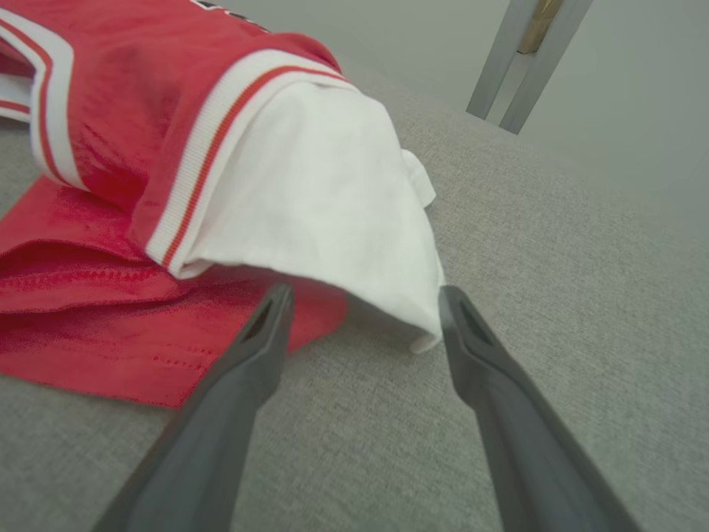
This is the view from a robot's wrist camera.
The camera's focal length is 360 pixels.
**Compare pixel [433, 53] with the jersey at [174, 111]: which one is closer to the camera?**
the jersey at [174, 111]

**Pixel [9, 159] vs pixel [52, 236]: is the first one farther from the camera? (Y/N)**
Y

**From the camera's viewpoint, is pixel [552, 203] closer in than pixel [233, 213]? (Y/N)**
N

**Answer this for the image: pixel [459, 76] closer to the camera than pixel [631, 380]? (Y/N)**
N

**Tell me the distance between the jersey at [174, 111] and pixel [233, 213]. Use millimeters.**
~45 millimetres

**Checking: how far is pixel [52, 236] from pixel [631, 380]? Use millimeters.**
~230 millimetres

